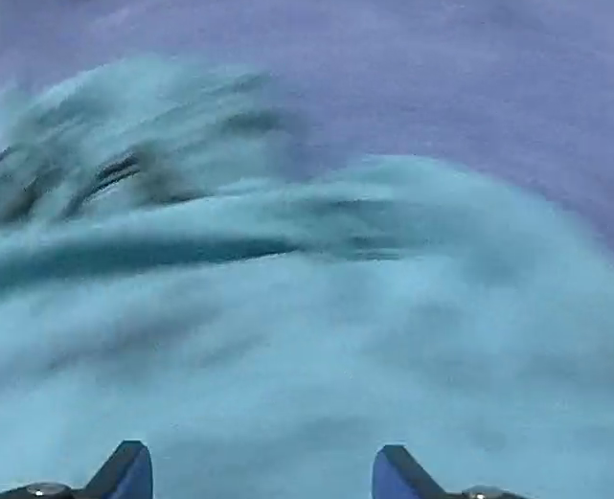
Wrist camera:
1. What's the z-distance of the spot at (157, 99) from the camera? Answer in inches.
28.9 inches
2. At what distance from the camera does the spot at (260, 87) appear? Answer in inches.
25.7 inches
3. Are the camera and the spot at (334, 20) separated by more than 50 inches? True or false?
false
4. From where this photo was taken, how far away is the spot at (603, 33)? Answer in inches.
27.0 inches
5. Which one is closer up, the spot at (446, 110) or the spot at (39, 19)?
the spot at (446, 110)
